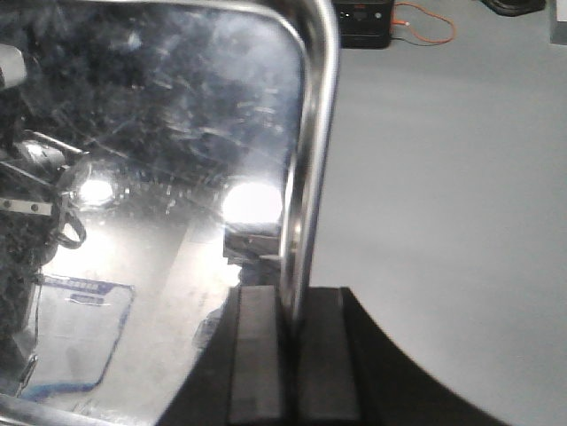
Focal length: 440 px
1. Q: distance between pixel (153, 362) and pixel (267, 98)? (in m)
0.129
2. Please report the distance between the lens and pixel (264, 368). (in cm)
8.5
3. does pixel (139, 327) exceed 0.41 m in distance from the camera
nope
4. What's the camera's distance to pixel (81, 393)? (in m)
0.181
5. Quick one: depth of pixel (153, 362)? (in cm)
20.1
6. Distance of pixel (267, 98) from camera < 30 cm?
yep
